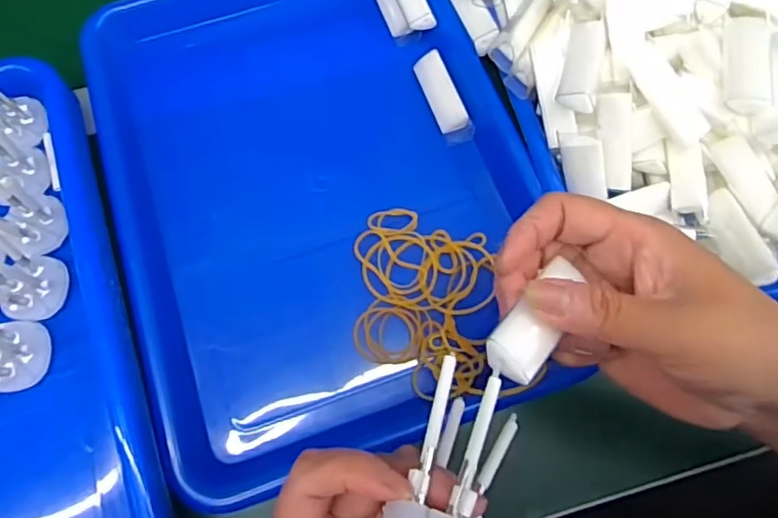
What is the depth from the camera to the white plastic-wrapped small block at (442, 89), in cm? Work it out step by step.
Opposite edges: (426, 53), (465, 136)
Actual size parallel to the image plane ~ 6.2 cm
Size in the image = sqrt((465 - 426)**2 + (136 - 53)**2) = 92 px
Focal length ~ 570 px
Distance from the camera = focal length * actual size / size in the image = 570 * 6.2 / 92 = 38.4 cm
